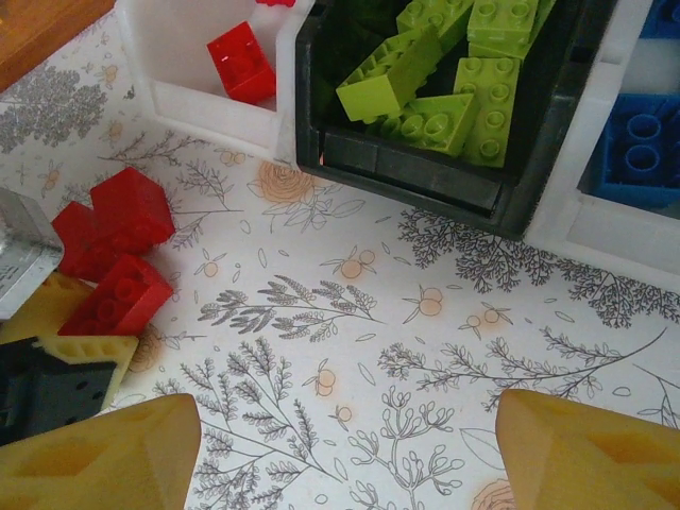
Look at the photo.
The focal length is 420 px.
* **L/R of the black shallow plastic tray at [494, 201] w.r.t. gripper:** right
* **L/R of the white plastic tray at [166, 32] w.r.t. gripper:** left
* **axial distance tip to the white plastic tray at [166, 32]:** 21.5 centimetres
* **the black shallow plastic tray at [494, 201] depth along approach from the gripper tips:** 10.6 centimetres
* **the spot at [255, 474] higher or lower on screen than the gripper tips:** lower
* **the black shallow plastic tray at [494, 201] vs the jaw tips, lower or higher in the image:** higher
